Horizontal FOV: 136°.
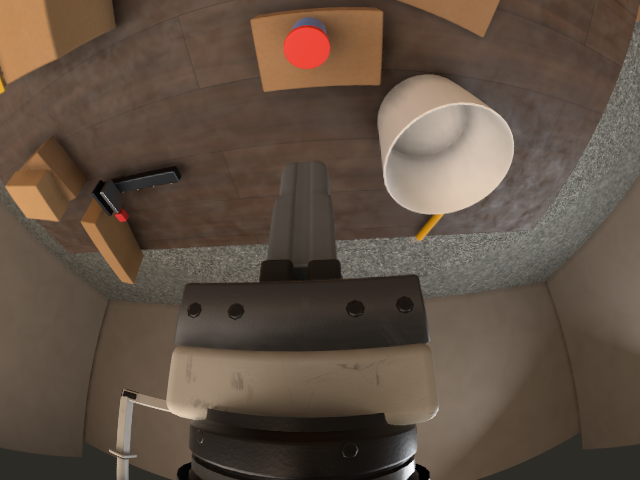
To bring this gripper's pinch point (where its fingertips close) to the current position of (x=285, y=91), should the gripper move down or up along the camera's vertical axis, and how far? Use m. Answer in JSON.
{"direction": "up", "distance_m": 0.183}

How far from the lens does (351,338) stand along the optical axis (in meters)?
0.062

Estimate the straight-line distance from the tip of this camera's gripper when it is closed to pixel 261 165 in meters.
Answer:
0.361

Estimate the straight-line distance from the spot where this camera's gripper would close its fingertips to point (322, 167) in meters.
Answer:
0.013

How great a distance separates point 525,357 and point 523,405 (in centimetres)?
58.5

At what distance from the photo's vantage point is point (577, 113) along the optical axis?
313 mm

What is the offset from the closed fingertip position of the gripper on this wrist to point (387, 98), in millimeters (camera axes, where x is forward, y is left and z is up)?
(213, -102, 169)

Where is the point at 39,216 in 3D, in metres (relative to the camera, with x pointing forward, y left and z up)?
(0.369, 0.628, 0.053)

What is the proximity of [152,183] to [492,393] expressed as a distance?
3.313m

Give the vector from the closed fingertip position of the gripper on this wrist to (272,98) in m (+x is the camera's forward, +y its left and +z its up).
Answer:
(0.229, 0.063, 0.176)

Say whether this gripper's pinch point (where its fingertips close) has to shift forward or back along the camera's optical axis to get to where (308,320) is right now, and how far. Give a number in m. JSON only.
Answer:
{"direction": "back", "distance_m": 0.061}

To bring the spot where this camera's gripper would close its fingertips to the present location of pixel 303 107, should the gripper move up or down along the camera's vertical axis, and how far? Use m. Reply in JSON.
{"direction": "up", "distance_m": 0.166}

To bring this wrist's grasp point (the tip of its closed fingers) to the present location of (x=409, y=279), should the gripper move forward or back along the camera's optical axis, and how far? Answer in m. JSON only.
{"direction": "back", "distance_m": 0.056}

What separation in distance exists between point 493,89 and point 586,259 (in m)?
3.360

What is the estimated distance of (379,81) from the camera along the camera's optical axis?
0.963 ft

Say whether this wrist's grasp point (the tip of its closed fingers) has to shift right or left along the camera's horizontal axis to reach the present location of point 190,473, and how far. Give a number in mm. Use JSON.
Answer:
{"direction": "left", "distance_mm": 26}

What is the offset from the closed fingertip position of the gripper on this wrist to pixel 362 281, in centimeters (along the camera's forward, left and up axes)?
(-5.5, -1.8, -4.2)

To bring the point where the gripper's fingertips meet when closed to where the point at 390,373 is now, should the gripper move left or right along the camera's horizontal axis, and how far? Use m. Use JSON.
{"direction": "right", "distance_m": 0.023}

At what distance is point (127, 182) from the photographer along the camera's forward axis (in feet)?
1.404

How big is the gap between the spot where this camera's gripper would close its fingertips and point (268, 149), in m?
0.338
